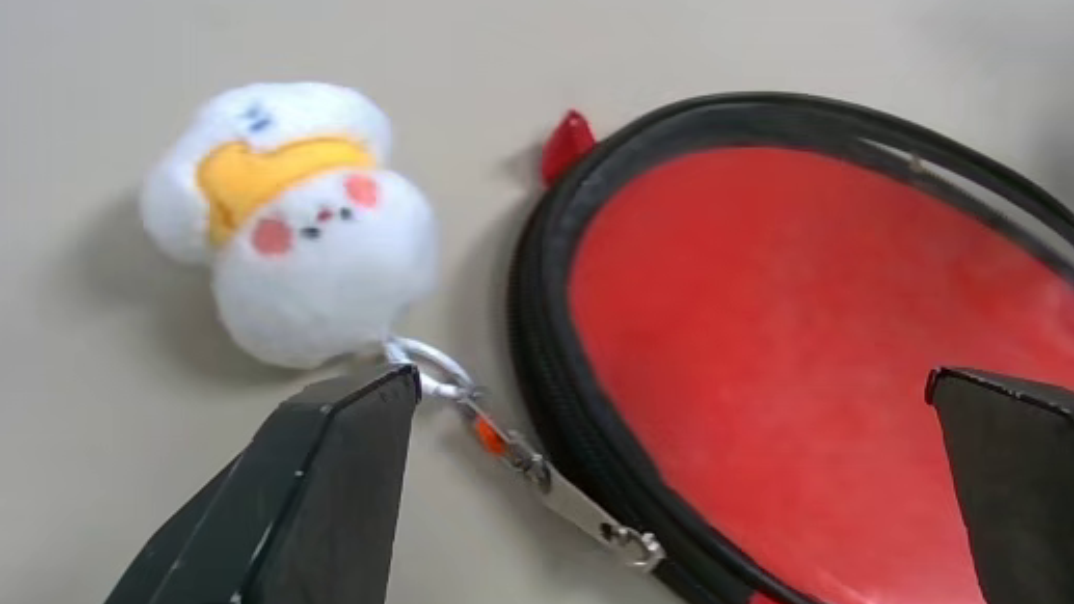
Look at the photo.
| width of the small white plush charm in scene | 0.062 meters |
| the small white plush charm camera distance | 0.167 meters |
